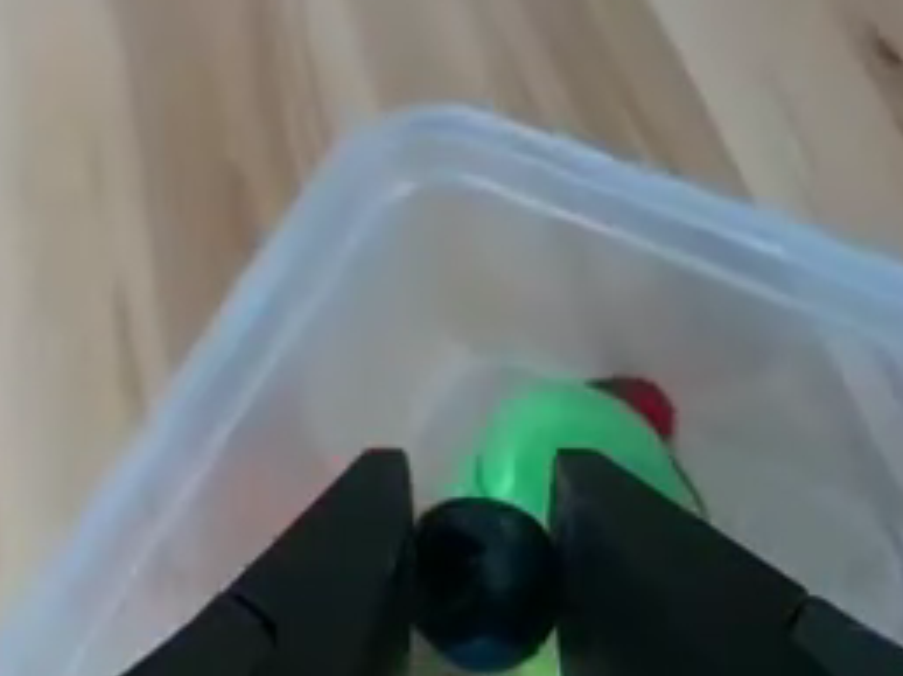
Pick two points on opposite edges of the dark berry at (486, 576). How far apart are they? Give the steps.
Real span ≈ 1.6 cm
Opposite edges: (486, 499), (486, 674)
Span in the image = 674 - 499 = 175 px
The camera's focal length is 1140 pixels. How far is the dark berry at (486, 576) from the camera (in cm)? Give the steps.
Distance from the camera = focal length * real span / span in the image = 1140 * 1.6 / 175 = 10.4 cm
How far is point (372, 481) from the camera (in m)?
0.096
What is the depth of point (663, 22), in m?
0.335
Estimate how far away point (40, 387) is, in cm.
32.1
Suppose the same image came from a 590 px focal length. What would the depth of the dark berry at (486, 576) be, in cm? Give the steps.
Distance from the camera = focal length * real span / span in the image = 590 * 1.6 / 175 = 5.4 cm
